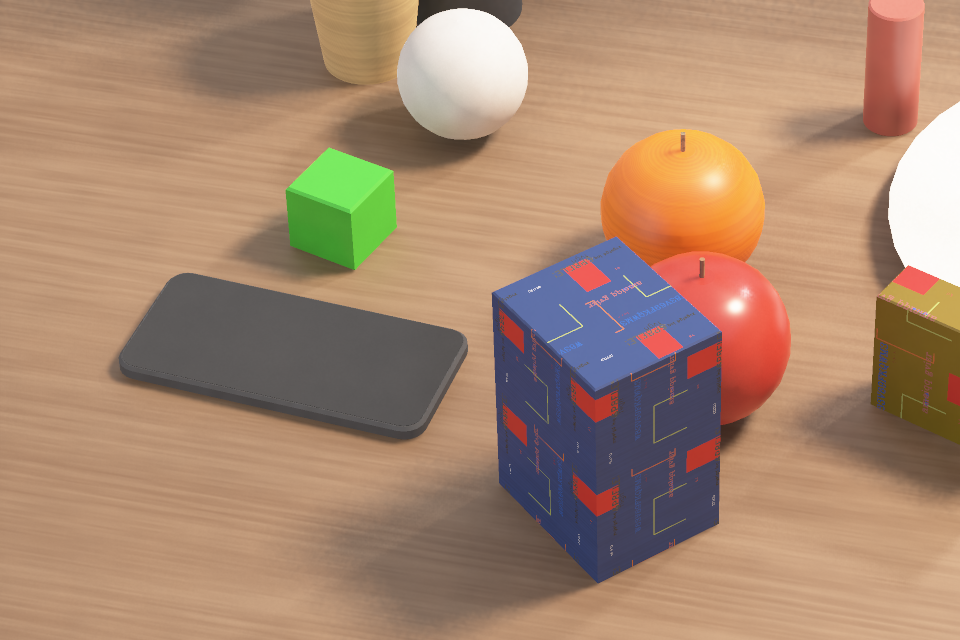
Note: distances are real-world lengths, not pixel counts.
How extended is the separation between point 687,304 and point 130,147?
1.316 ft

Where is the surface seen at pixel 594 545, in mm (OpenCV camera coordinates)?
(50, 99, 1546)

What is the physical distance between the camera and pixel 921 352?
160.1 cm

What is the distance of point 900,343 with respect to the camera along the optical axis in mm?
1607

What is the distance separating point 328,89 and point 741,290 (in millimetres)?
333

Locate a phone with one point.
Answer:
[295,355]

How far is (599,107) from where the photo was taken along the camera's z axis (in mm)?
1823

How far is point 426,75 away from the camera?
1.764 meters

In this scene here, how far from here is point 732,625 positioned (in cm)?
153.8

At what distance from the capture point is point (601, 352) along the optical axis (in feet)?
4.928

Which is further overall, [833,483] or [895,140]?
[895,140]

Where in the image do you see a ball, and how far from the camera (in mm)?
(462,74), 1759 mm

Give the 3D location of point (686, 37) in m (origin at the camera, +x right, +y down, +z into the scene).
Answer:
(0.109, -0.150, 1.866)

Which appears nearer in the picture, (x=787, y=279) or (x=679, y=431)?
(x=679, y=431)

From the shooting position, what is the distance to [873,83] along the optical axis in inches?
70.04

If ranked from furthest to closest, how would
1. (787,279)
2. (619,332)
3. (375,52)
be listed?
1. (375,52)
2. (787,279)
3. (619,332)

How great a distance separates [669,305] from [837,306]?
0.642ft

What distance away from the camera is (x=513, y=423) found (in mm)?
1570

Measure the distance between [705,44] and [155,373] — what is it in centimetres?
37.7
